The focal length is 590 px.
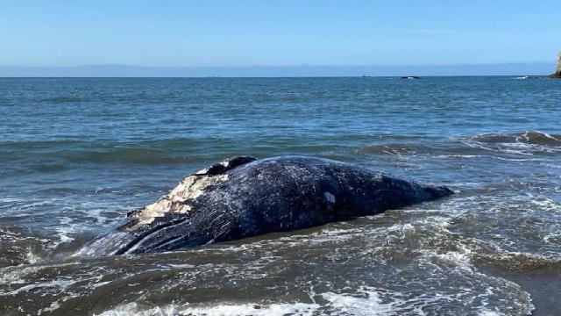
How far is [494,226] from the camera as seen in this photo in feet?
25.4

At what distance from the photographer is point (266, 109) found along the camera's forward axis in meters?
37.1

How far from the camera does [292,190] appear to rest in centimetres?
771

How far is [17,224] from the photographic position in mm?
8453

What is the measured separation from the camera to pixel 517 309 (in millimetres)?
5051

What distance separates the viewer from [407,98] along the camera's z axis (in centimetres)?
5188

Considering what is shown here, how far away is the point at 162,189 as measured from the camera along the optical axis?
1115 centimetres

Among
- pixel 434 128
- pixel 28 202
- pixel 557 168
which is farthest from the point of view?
pixel 434 128

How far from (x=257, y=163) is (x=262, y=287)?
8.65 ft

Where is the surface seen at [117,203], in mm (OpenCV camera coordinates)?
(-2713, 753, 9867)

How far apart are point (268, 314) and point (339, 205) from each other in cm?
324

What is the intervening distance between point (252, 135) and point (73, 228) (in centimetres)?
1344

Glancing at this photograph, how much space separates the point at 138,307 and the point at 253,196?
257 centimetres

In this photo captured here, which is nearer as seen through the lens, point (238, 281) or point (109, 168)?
point (238, 281)

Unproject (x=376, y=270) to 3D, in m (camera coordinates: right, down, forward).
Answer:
(0.98, 1.15, 6.05)

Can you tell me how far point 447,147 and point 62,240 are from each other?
12066 millimetres

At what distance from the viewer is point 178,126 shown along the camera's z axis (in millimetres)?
24750

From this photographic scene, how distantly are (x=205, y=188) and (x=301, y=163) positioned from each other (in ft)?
4.66

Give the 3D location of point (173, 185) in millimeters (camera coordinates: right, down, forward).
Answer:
(-2102, 541, 11578)

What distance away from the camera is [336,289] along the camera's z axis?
18.2 ft

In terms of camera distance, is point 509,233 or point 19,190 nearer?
point 509,233

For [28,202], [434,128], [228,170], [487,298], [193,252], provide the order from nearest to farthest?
[487,298], [193,252], [228,170], [28,202], [434,128]

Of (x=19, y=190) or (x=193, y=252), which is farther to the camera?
(x=19, y=190)
